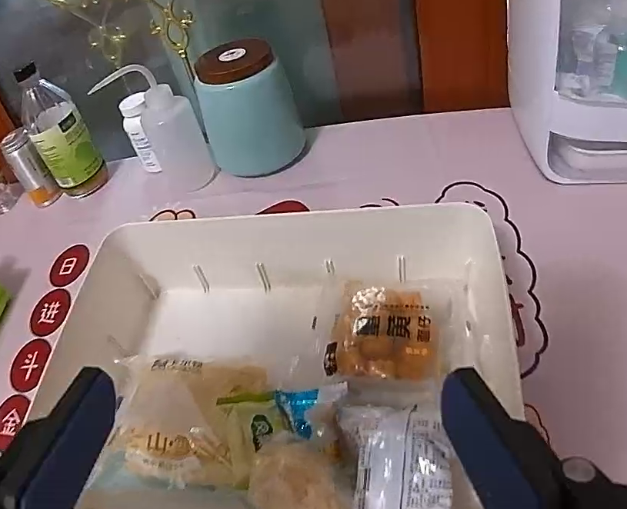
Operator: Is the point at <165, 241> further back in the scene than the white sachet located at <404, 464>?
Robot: Yes.
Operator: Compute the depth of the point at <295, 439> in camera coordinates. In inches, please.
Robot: Approximately 10.5 inches.
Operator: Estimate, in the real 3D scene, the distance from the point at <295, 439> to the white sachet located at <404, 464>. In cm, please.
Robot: ~6.6 centimeters
